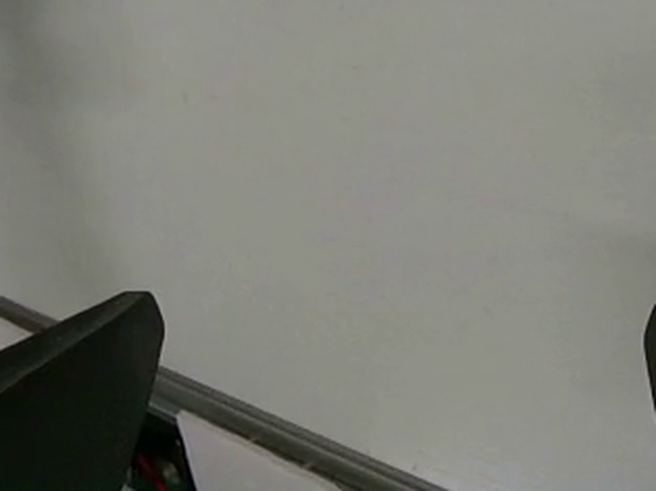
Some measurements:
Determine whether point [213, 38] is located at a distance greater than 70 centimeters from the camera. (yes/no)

No.

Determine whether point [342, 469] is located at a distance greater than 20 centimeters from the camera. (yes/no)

Yes.

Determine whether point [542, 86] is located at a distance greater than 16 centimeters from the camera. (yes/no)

Yes.

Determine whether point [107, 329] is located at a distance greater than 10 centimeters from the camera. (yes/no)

Yes.

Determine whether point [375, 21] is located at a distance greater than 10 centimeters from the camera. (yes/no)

Yes.

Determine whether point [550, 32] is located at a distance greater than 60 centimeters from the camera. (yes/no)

No.

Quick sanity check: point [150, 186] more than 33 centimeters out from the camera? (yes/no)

Yes.

